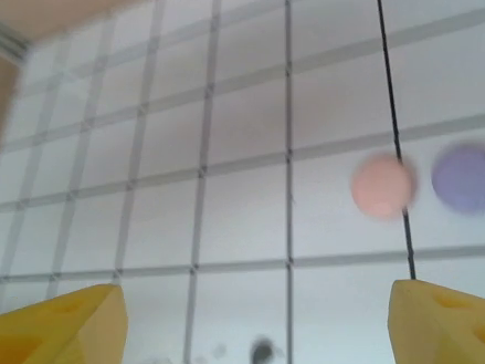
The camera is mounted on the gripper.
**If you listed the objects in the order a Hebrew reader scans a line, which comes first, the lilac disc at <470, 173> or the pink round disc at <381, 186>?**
the lilac disc

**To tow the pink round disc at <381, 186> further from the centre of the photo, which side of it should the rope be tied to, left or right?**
right

